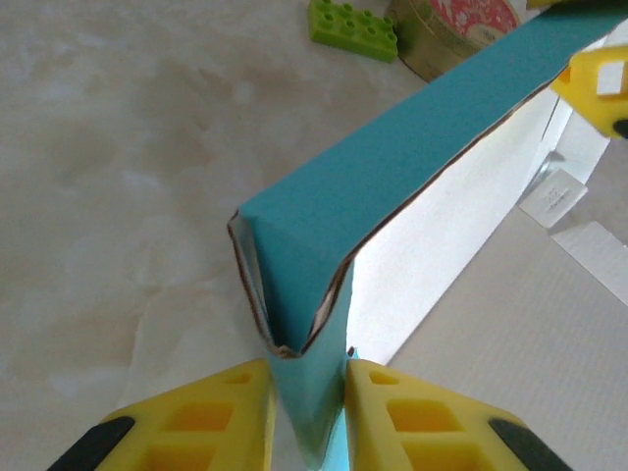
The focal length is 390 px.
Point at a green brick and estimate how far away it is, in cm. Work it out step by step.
Pixel: (340, 26)
Endpoints: (308, 16), (395, 40)
Size in the image = sqrt((395 - 308)^2 + (40 - 16)^2) = 90 px
True size ≈ 6.4 cm
Depth = focal length * true size / size in the image = 390 * 6.4 / 90 = 27.7 cm
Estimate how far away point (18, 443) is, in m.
0.125
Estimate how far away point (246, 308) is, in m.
0.170
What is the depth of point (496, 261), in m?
0.230
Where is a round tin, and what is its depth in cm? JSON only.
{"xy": [442, 33], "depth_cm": 25.7}
